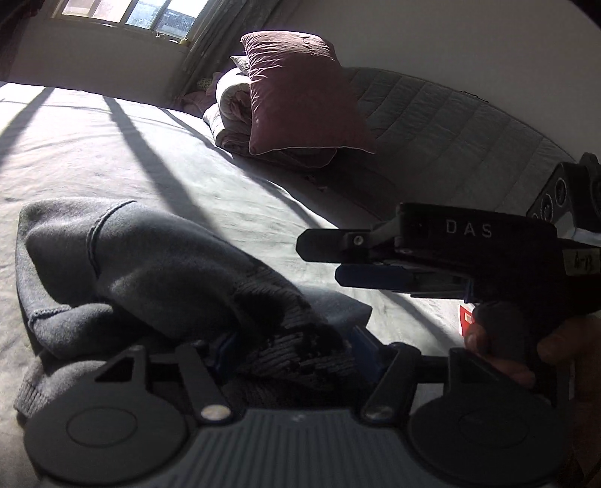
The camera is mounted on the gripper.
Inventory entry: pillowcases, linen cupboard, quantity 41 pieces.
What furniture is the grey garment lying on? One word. Bed
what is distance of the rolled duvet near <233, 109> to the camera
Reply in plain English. The z-distance from the camera to the rolled duvet near <233, 109> is 32.8 inches.
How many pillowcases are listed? The inventory lists 41 pieces.
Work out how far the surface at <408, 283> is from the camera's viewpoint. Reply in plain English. The surface at <408, 283> is at a depth of 7.0 inches.
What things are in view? A grey garment, a dark reddish pillow, folded bedding, a padded headboard, a window, a curtain and a black gripper held by a hand are in view.
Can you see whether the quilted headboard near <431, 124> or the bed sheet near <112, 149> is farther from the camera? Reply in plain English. Between the quilted headboard near <431, 124> and the bed sheet near <112, 149>, the one lying at greater depth is the quilted headboard.
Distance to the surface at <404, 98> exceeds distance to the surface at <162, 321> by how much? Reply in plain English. Relative to the camera, the surface at <404, 98> is deeper than the surface at <162, 321> by 32.0 inches.
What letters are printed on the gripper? The gripper has the letters DAS printed on it.
